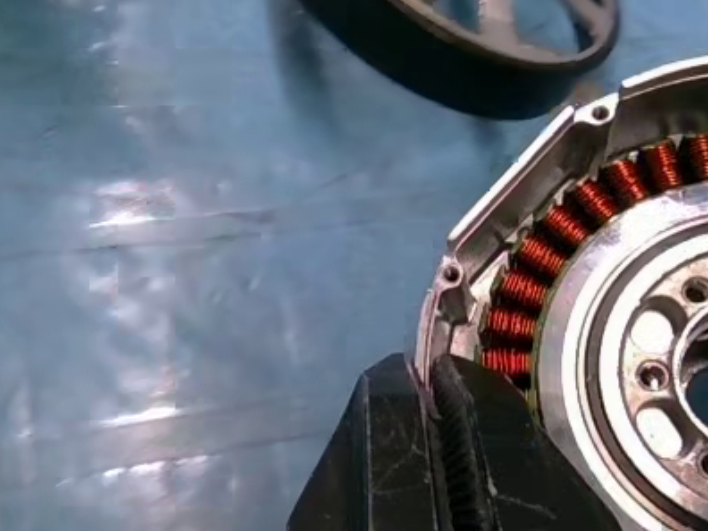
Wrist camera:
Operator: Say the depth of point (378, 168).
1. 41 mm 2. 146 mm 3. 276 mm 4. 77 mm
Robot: 2. 146 mm
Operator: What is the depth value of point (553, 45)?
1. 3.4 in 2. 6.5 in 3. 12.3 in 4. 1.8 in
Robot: 2. 6.5 in
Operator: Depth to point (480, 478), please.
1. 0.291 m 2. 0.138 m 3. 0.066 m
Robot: 3. 0.066 m
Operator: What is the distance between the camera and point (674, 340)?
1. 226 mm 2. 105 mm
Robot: 2. 105 mm
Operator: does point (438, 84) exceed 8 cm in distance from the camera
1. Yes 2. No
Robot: 1. Yes
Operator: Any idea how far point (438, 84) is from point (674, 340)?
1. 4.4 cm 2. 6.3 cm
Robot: 2. 6.3 cm
